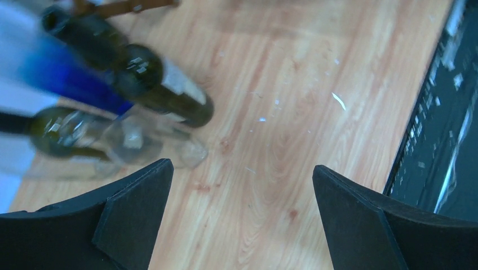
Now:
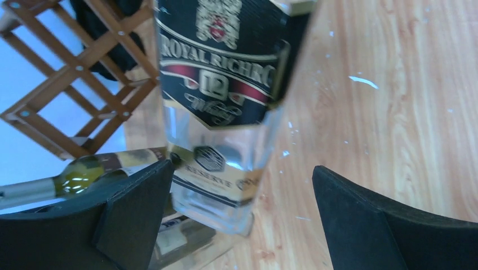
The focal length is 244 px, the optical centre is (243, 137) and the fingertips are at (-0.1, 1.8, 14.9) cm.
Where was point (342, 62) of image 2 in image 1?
[334, 82]
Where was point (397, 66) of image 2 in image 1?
[361, 103]
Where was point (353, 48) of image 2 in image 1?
[344, 78]
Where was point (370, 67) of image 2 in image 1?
[347, 95]
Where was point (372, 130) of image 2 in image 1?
[328, 131]
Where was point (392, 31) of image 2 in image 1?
[369, 83]
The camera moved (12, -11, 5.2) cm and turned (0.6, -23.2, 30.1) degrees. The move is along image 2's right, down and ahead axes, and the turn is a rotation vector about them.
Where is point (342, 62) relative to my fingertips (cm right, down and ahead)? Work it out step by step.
Same point in image 1: (334, 82)
Lens distortion: small
Corrected for the turn = (334, 82) rotated by (-0.6, 23.2, -30.1) degrees = (413, -5)
Shift in x = 413 - 342 = 71 px
Pixels from centre = 413 - 243 = 170 px
Depth = (focal length * move right - pixels from centre * move ahead) / shift = (244 * 12 - 170 * 5.2) / 71 = (2928 - 884) / 71 = 2044 / 71 = 28.8 cm
Right of the camera: about 11.9 cm
Down from the camera: about -9.0 cm
Offset = (right, down, depth) - fingertips = (11.9, -9.0, 28.8) - (-0.1, 1.8, 14.9) = (12.0, -10.8, 13.9) cm
Between the fingers? no
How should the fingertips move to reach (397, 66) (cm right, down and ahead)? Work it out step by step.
Same point in image 1: (361, 103)
Lens distortion: small
Corrected for the turn = (361, 103) rotated by (-0.6, 23.2, -30.1) degrees = (466, -8)
Shift in y = -8 - 66 = -74 px
Pixels from centre = -8 - 137 = -145 px
Depth = (focal length * move down - pixels from centre * move ahead) / shift = (244 * (-11) - (-145) * 5.2) / (-74) = (-2684 - (-754)) / (-74) = -1930 / (-74) = 26.1 cm
Right of the camera: about 16.7 cm
Down from the camera: about -7.8 cm
Offset = (right, down, depth) - fingertips = (16.7, -7.8, 26.1) - (-0.1, 1.8, 14.9) = (16.8, -9.6, 11.2) cm
Between the fingers? no
